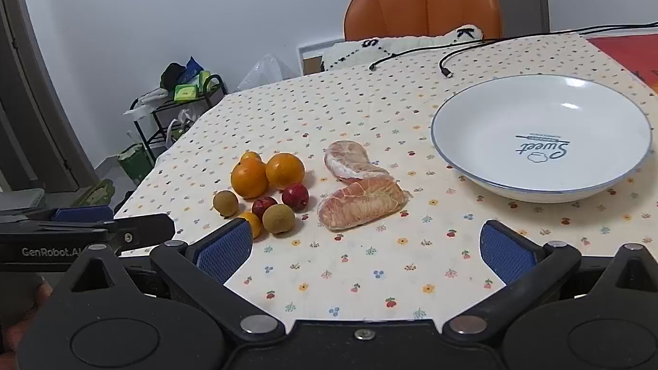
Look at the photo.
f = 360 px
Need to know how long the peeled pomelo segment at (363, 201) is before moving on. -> Estimated 7.1cm.
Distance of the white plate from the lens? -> Somewhere near 32.0cm.
